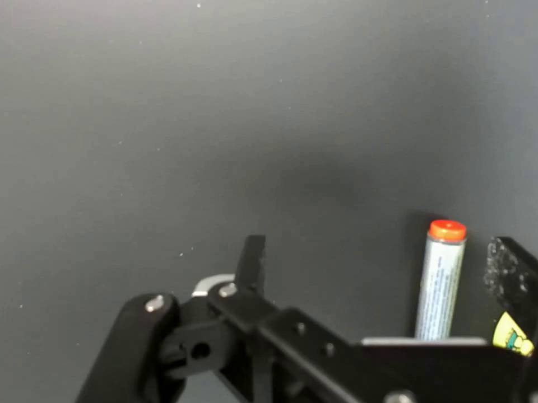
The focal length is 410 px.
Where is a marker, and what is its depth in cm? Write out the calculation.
Position in the image: (443, 253)
Opposite edges: (422, 278), (458, 283)
Span in pixels = sqrt((458 - 422)**2 + (283 - 278)**2) = 36 px
Actual span ~ 1.9 cm
Distance = focal length * actual span / span in pixels = 410 * 1.9 / 36 = 21.6 cm
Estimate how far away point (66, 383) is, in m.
0.28
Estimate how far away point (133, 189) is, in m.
0.23
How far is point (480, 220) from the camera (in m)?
0.22
